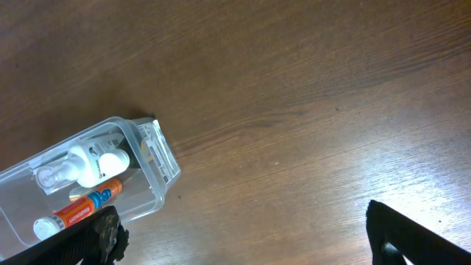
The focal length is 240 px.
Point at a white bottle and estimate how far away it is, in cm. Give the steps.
Pixel: (79, 168)
Opposite edges: (38, 183), (123, 150)
Size in pixels = √((123 − 38)² + (183 − 150)²) = 91 px
True size ≈ 11.0 cm
Depth = focal length × true size / size in pixels = 240 × 11.0 / 91 = 29.0 cm
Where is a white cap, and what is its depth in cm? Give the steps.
Pixel: (115, 160)
Opposite edges: (109, 151), (120, 173)
Size in pixels = √((120 − 109)² + (173 − 151)²) = 25 px
True size ≈ 2.9 cm
Depth = focal length × true size / size in pixels = 240 × 2.9 / 25 = 27.8 cm
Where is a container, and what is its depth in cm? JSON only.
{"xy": [26, 205], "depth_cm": 45.1}
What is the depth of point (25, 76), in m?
0.418
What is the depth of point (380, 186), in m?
0.353
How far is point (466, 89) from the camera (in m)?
0.311
